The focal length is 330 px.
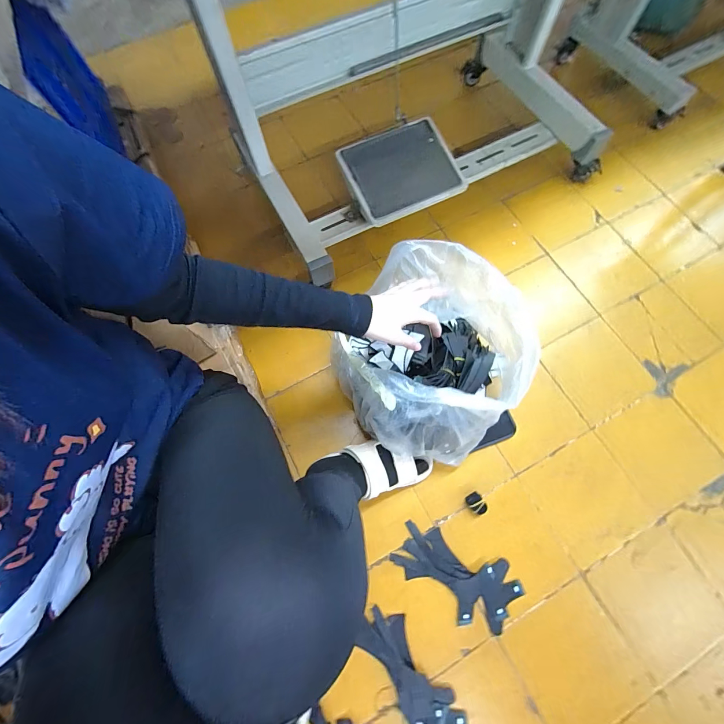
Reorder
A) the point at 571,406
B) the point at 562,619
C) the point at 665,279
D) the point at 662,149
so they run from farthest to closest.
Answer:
the point at 662,149 > the point at 665,279 > the point at 571,406 > the point at 562,619

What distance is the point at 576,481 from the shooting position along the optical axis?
2.165 ft

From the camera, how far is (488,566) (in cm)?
61.8

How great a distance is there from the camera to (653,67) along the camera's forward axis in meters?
0.848

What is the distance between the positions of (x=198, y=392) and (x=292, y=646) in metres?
0.319

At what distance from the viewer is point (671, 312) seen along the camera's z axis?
2.510 feet

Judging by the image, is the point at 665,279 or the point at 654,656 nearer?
the point at 654,656

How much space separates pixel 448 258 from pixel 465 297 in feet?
0.239

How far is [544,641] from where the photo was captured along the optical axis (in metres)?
0.577

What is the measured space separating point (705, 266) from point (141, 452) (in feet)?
3.994

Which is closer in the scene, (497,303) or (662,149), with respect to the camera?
(497,303)

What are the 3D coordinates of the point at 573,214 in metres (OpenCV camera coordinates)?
(0.555, -0.387, 0.855)

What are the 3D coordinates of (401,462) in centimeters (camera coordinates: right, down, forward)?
(7.6, 19.3, 62.3)

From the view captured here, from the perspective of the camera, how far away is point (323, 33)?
2.161 feet

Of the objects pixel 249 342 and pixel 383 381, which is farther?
pixel 249 342

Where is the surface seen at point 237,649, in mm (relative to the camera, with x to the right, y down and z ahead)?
(-74, 172, 196)

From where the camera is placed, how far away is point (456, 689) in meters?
0.560

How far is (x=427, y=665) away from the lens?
0.571 m

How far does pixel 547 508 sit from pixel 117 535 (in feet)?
2.301

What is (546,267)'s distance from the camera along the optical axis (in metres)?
0.813

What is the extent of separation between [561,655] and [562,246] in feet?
2.838

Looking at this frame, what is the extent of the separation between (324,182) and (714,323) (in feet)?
3.355

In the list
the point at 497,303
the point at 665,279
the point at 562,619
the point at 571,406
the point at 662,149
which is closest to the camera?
the point at 497,303
